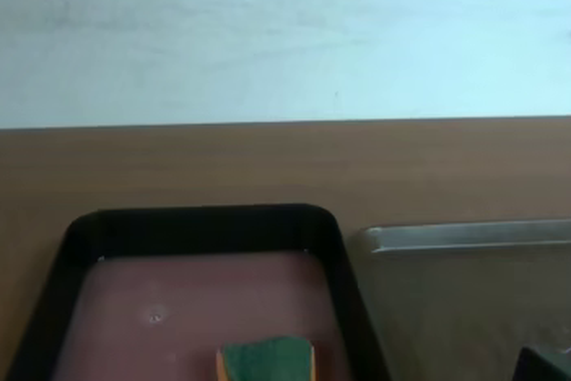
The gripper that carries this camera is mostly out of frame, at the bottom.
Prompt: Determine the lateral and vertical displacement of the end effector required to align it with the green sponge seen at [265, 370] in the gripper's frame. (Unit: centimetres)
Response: right 0.5, down 12.7

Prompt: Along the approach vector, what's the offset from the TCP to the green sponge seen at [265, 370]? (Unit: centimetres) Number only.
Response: 13.0

